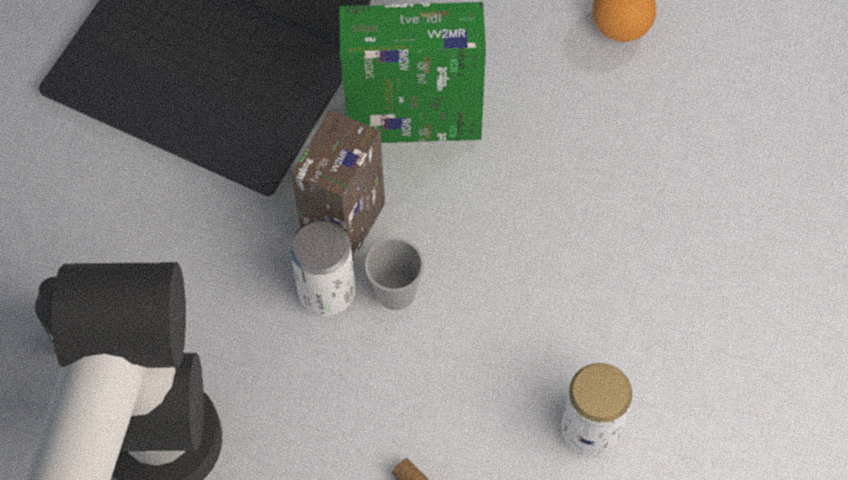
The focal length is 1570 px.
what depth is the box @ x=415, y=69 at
1.74 m.
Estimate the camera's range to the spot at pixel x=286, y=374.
1.76 m.
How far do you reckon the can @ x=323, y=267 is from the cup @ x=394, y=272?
0.14 m.
